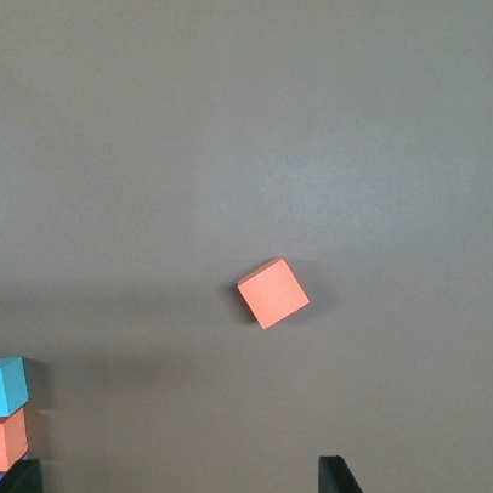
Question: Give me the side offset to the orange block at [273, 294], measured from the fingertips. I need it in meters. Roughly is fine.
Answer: Right by 0.08 meters

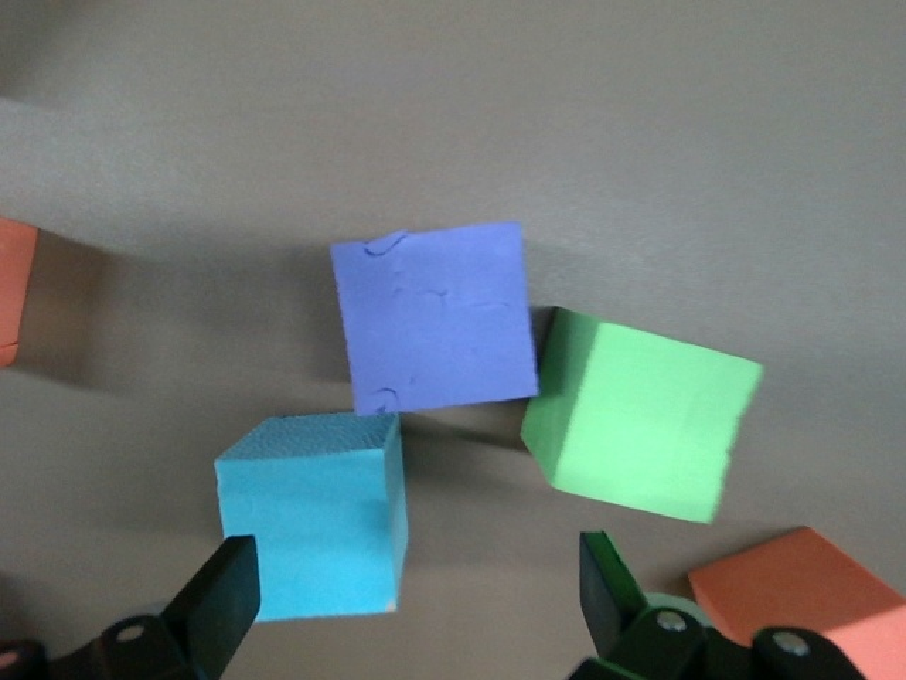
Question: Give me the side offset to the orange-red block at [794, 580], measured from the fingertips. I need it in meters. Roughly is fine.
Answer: Right by 0.15 meters

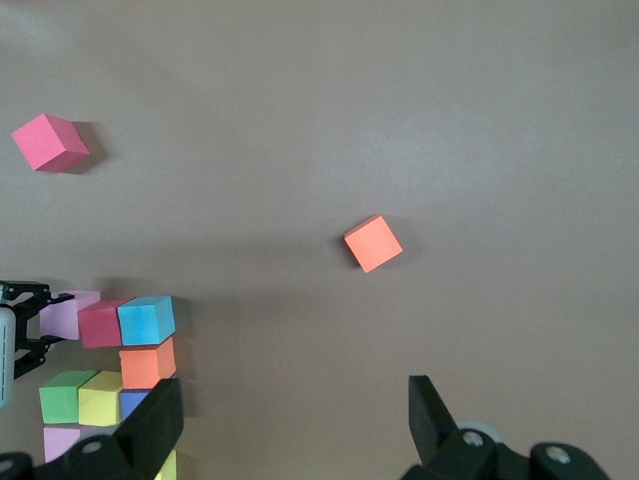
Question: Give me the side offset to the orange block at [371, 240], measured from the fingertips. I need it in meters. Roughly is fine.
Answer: Right by 0.09 meters

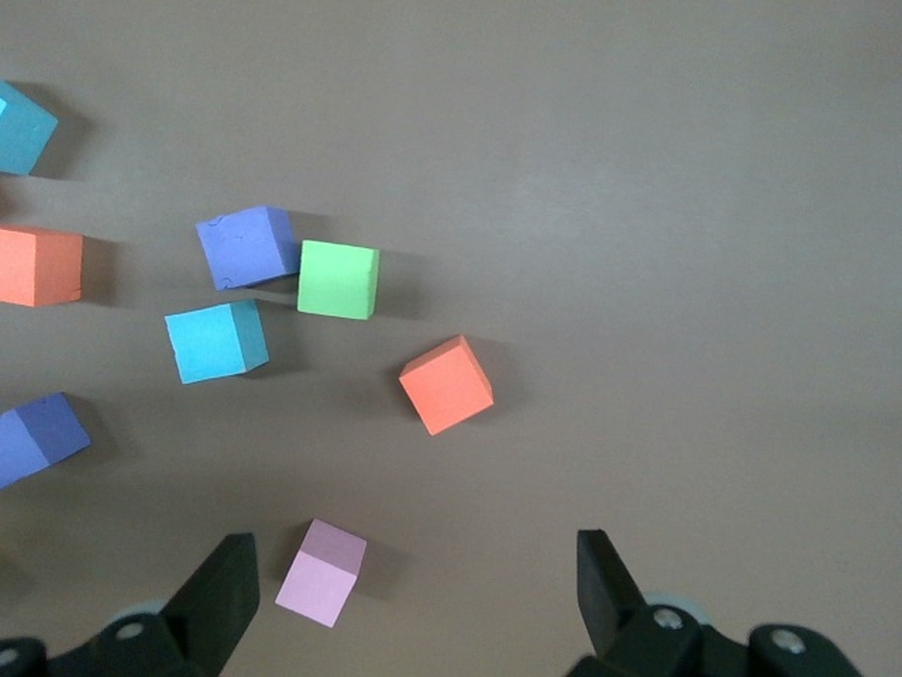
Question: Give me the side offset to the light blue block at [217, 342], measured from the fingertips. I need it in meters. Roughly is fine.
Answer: Left by 0.19 meters

